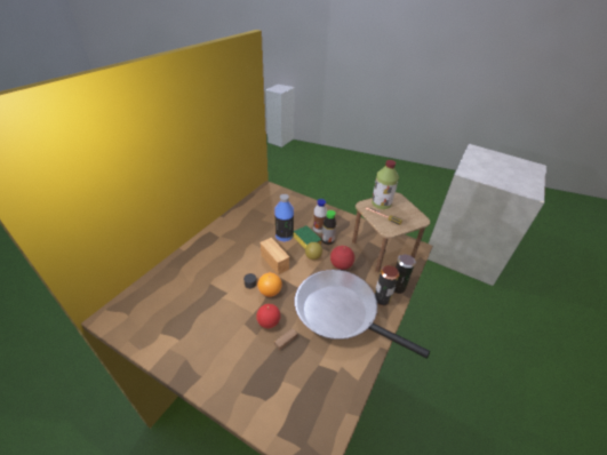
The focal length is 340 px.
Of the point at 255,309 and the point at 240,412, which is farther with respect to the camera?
the point at 255,309

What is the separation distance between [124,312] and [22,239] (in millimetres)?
334

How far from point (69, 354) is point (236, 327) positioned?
1.23 meters

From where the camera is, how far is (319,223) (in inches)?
49.12

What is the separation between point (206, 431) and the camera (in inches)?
57.63

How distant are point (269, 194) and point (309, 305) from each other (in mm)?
586

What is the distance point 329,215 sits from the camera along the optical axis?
1.15 metres

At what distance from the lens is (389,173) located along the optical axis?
3.400 ft

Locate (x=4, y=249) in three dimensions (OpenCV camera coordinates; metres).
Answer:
(-1.822, 0.136, 2.210)

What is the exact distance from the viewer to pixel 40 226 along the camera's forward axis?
2.578 ft

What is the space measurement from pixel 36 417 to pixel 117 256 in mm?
1052

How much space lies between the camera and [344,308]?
1.02 m

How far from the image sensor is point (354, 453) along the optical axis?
1402 millimetres

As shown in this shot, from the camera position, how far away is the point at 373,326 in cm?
92.9

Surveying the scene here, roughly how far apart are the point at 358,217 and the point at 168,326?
0.67 meters

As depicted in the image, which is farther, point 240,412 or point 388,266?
point 388,266

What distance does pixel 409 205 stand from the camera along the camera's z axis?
1137mm

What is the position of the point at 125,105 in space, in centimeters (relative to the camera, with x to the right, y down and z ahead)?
(-42.5, -29.3, 84.0)

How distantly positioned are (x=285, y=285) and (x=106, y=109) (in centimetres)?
66.6

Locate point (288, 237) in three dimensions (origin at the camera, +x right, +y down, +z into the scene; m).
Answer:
(-0.049, 0.035, 1.228)
